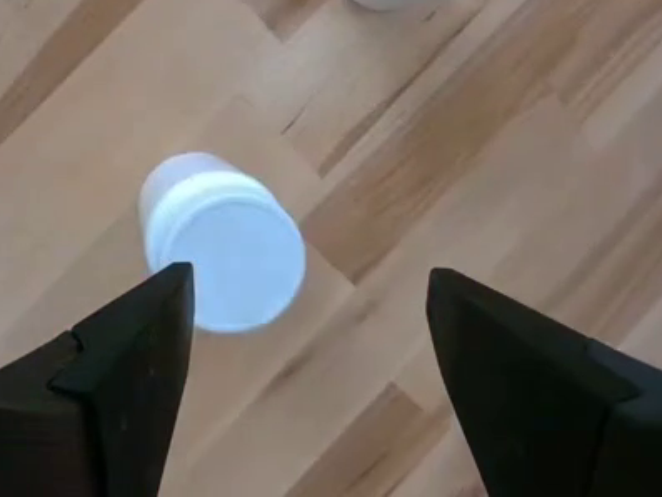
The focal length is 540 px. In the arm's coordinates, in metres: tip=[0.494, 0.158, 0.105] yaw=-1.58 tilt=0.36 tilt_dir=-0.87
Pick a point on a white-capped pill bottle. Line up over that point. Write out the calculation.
White-capped pill bottle: pixel (222, 244)
Spot straight below the gripper: (283, 267)
Offset right in the picture ≈ -0.015 m
Offset up in the picture ≈ 0.007 m
Picture right, in the arm's axes = (cos(yaw), sin(yaw)) = (cos(-1.58), sin(-1.58)) = (-0.009, -1.000)
Picture up, in the arm's axes = (-sin(yaw), cos(yaw)) = (1.000, -0.009)
Move = offset right × picture right + offset up × picture up = -0.015 × (-0.009, -1.000) + 0.007 × (1.000, -0.009) = (0.007, 0.015) m
Target = tip + move = (0.494, 0.158) + (0.007, 0.015) = (0.501, 0.173) m
Distance to move = √(0.007² + 0.015²) = 0.017 m
Lined up already (within 0.02 m)? 0.017 < 0.02, so yes
